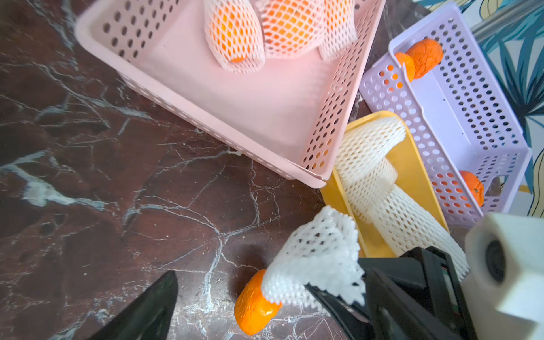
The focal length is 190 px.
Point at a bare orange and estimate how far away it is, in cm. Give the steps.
Position in the image: (254, 308)
Endpoints: (243, 289), (273, 317)
Apparent size = √((273 - 243)² + (317 - 289)²) = 41 px
Real size ≈ 4.0 cm
Distance from the camera = focal length · real size / apparent size = 190 · 4.0 / 41 = 18.5 cm
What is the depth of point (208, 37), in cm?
24.1
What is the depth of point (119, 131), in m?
0.219
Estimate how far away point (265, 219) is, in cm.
26.4
